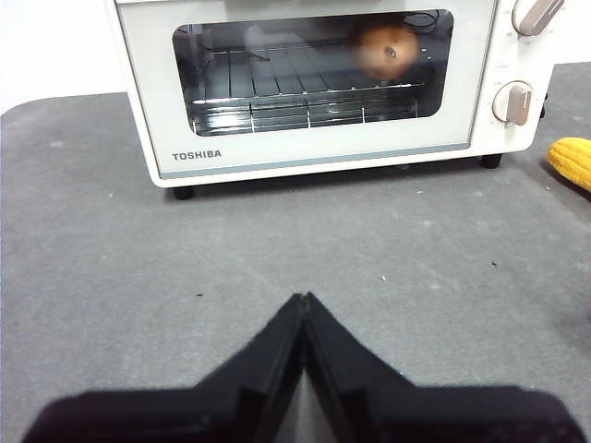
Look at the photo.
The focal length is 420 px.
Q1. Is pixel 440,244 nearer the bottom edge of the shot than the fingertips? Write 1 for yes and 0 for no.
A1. 0

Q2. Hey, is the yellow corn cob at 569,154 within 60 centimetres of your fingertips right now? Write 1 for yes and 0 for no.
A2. 1

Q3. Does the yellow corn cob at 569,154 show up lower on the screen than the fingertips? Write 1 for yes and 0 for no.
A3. 0

